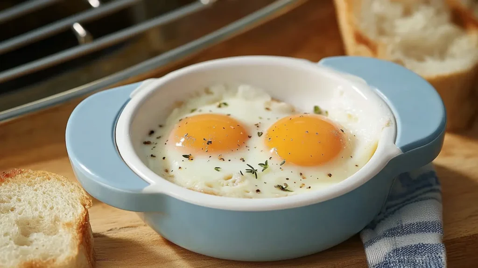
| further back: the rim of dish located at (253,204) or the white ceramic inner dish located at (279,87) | the white ceramic inner dish |
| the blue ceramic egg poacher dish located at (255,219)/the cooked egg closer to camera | the blue ceramic egg poacher dish |
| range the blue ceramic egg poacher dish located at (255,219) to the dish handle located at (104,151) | 80 millimeters |
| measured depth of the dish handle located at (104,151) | 364 millimeters |
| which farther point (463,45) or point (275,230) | point (463,45) |
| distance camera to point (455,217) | 396 millimeters |
